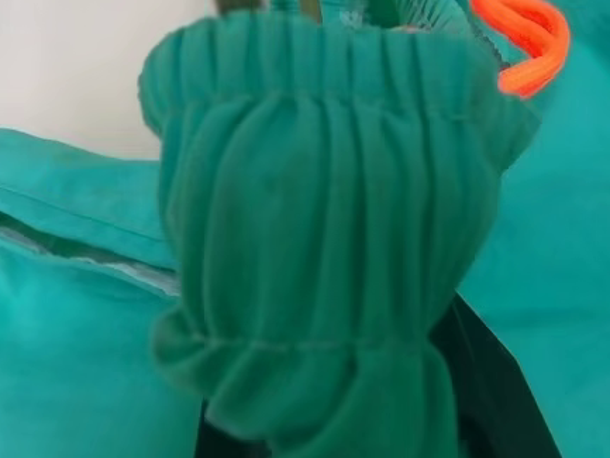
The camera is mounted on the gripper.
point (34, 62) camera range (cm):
24
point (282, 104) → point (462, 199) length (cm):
2
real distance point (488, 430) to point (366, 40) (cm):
5
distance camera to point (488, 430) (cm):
6
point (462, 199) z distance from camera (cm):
6
